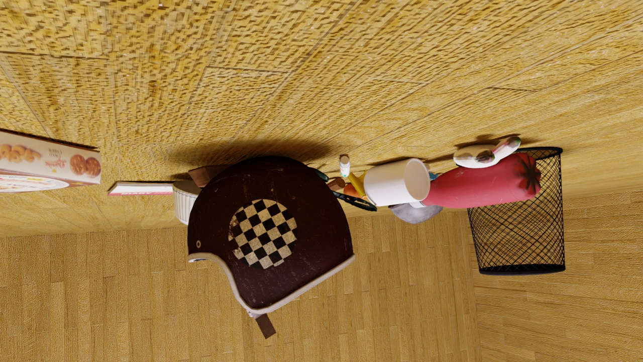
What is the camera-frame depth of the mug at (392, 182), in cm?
82.4
